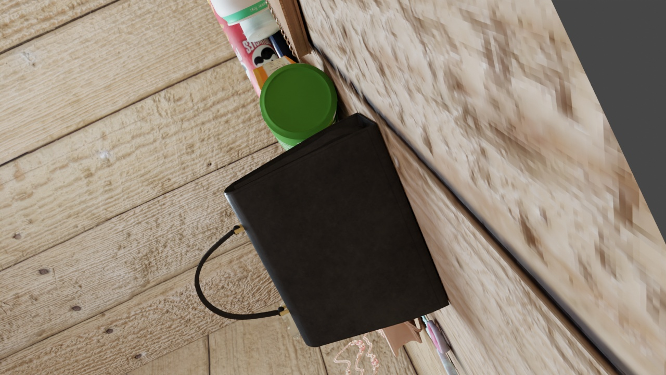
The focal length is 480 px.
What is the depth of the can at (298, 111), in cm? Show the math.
Edges: (263, 120), (331, 80)
Actual size: about 9.3 cm
Size in pixels = sqrt((331 - 263)^2 + (120 - 80)^2) = 79 px
Depth = focal length * actual size / size in pixels = 480 * 9.3 / 79 = 56.5 cm
